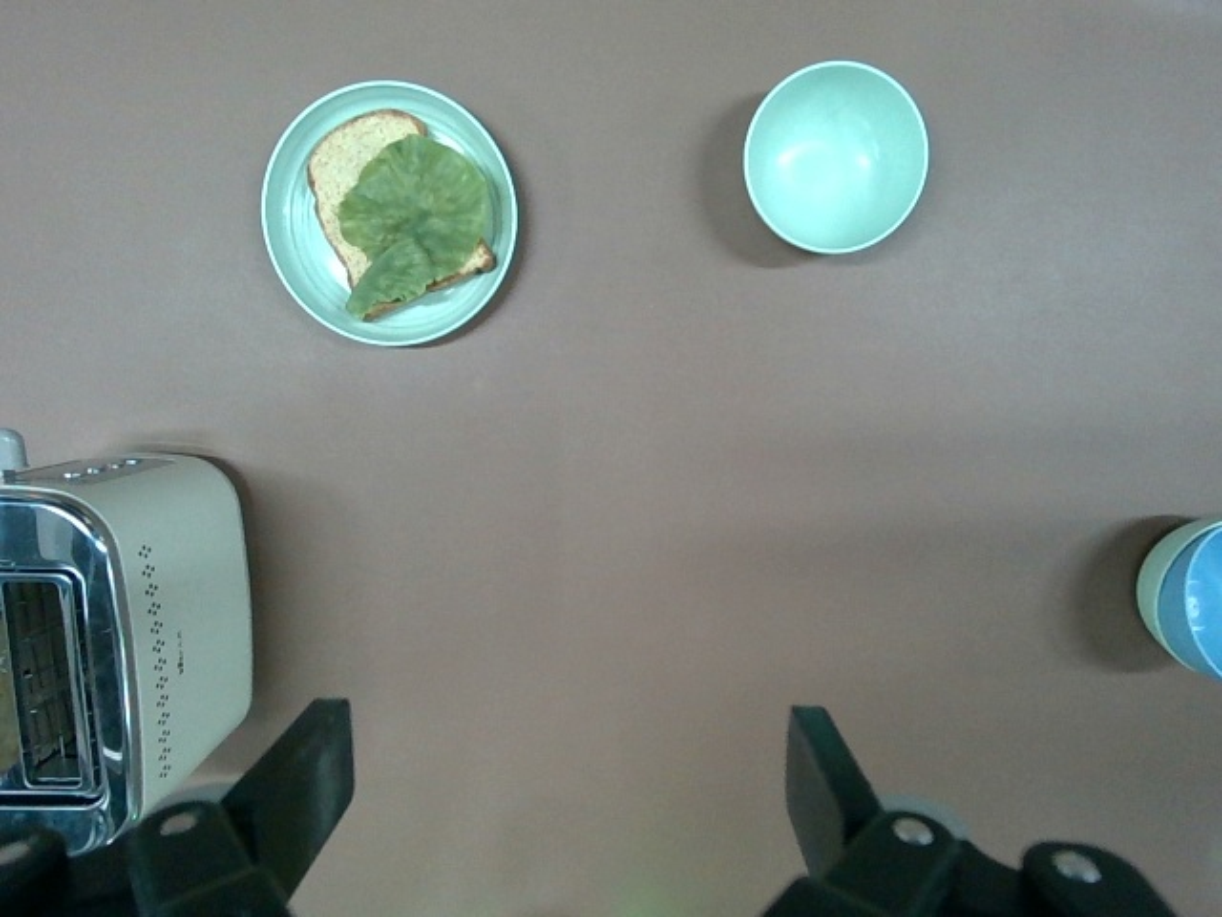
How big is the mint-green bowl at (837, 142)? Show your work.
True size ≈ 13.5 cm
Edge pixels: (836, 62), (836, 253)
Apparent size = 253 - 62 = 191 px
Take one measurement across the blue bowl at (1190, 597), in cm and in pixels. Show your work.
True size ≈ 9.4 cm
Edge pixels: (1189, 545), (1189, 665)
Apparent size = 665 - 545 = 120 px
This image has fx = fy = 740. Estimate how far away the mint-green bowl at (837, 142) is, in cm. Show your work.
Distance = focal length · true size / apparent size = 740 · 13.5 / 191 = 52.3 cm
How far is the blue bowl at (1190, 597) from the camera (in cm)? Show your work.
Distance = focal length · true size / apparent size = 740 · 9.4 / 120 = 58.0 cm
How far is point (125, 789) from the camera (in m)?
0.48
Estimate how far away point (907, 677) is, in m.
0.65
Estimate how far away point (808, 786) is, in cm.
13.3
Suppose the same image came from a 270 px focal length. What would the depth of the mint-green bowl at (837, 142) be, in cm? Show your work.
Distance = focal length · true size / apparent size = 270 · 13.5 / 191 = 19.1 cm
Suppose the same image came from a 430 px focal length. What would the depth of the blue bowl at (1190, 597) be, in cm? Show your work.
Distance = focal length · true size / apparent size = 430 · 9.4 / 120 = 33.7 cm
